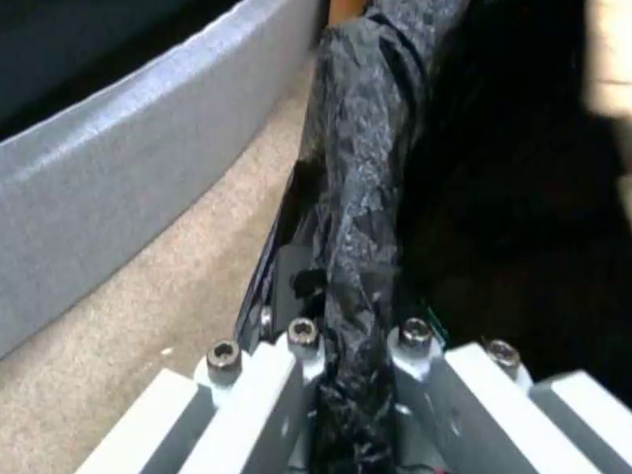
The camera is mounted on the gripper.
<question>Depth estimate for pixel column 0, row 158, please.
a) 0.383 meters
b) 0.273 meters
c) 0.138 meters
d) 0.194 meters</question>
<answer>a) 0.383 meters</answer>
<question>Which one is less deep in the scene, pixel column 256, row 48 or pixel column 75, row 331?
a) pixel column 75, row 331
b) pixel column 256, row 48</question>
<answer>a) pixel column 75, row 331</answer>
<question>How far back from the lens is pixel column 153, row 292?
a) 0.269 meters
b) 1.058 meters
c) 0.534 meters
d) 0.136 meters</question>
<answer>c) 0.534 meters</answer>
